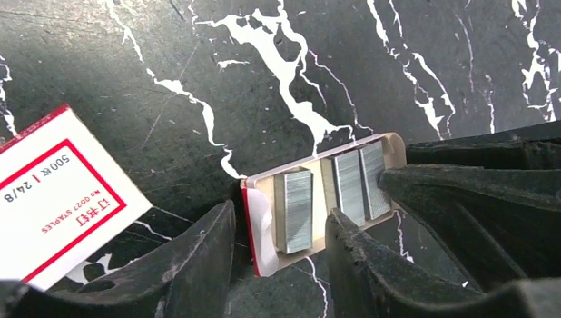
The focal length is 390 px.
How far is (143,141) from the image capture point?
13.2 centimetres

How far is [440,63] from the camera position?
0.639ft

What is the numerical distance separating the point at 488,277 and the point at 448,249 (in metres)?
0.02

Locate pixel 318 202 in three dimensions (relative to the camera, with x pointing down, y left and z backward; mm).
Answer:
(18, -16, -163)

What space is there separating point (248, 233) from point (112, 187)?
58mm

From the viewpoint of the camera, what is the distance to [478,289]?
5.78 inches

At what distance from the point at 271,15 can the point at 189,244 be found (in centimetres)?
9.0

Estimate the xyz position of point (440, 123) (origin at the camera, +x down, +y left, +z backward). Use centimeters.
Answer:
(-1.9, -8.3, -20.2)

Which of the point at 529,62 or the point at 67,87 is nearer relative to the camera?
the point at 67,87

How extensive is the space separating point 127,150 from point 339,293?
81mm

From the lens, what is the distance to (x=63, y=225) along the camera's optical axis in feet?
0.37

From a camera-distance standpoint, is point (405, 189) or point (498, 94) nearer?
point (405, 189)

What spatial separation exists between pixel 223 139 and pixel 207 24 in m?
0.04

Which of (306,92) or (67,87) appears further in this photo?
(306,92)

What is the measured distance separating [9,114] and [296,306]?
133 mm

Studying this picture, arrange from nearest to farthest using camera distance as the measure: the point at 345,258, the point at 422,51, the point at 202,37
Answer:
the point at 345,258 < the point at 202,37 < the point at 422,51

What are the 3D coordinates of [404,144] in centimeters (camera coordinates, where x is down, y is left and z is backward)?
(-0.7, -6.1, -19.2)

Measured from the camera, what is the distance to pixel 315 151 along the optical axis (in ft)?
0.55

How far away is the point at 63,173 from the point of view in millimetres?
111

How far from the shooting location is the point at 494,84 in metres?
0.22

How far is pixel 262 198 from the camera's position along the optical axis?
153mm

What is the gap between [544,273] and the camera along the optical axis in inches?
4.98

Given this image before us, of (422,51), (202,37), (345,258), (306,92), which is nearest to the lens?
(345,258)
